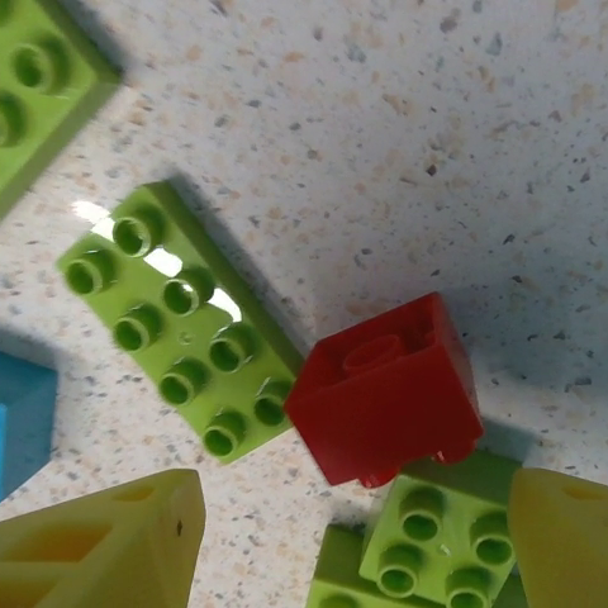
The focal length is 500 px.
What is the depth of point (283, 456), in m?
0.13
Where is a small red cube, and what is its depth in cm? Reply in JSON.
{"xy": [384, 390], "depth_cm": 8.6}
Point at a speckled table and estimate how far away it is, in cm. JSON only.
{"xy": [574, 152], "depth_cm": 9.8}
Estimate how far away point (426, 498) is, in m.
0.11
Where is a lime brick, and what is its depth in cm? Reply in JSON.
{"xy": [435, 538], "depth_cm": 10.6}
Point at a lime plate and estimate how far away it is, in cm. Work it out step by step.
Position in the image: (181, 336)
Edges: (103, 217), (280, 434)
Span in pixels = √((280 - 103)² + (434 - 217)²) = 280 px
Actual span ≈ 6.3 cm
Depth = focal length · actual span / span in pixels = 500 · 6.3 / 280 = 11.2 cm
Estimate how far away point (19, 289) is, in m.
0.13
